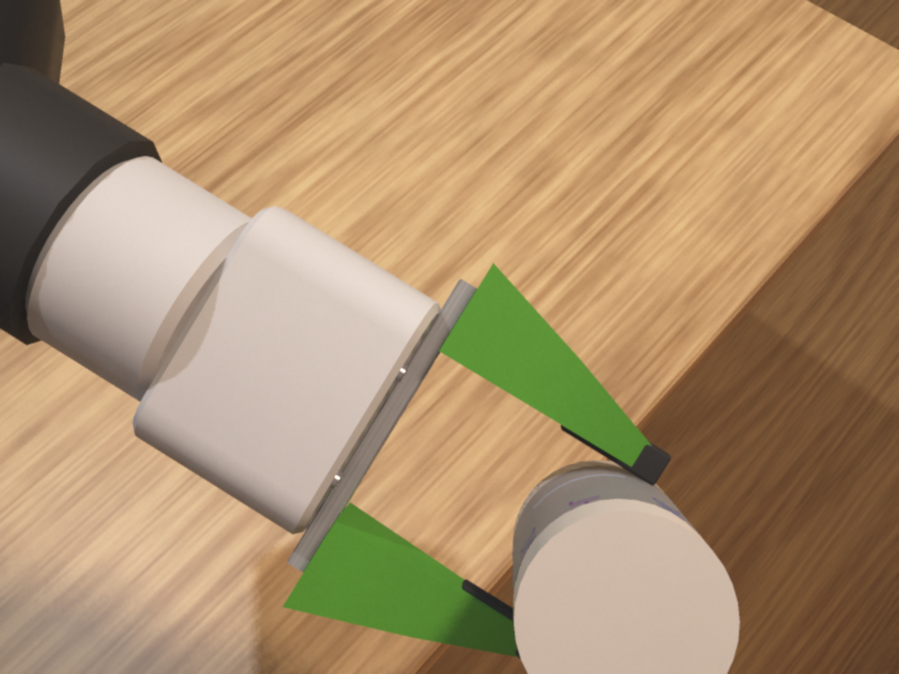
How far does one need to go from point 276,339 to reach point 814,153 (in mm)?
506

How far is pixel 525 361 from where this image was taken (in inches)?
11.38

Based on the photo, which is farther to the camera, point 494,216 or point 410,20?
point 410,20

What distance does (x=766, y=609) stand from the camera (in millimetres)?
1172

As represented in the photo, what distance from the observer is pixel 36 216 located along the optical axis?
27.2cm

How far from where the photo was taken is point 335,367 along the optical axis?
281 millimetres

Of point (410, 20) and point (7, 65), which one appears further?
point (410, 20)

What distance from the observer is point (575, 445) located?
0.585m

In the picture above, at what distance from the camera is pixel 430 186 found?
26.65 inches

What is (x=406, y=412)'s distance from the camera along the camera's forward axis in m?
0.597

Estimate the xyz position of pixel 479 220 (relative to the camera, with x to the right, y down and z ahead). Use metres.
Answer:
(0.019, -0.073, 0.663)

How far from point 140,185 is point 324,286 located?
0.057 meters

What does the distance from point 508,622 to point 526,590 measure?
0.190 feet

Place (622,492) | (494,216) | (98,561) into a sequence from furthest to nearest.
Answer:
(494,216)
(98,561)
(622,492)

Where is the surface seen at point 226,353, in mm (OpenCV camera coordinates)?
(-59, 4, 283)

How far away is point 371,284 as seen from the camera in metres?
0.283

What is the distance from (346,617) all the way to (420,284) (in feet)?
1.194
